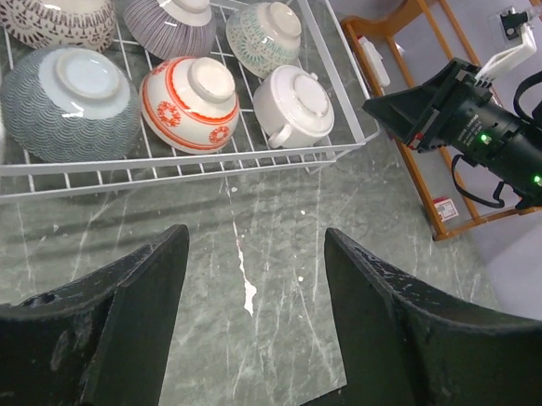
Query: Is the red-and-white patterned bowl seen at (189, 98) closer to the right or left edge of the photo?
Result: left
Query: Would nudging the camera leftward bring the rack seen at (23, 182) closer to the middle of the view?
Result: yes
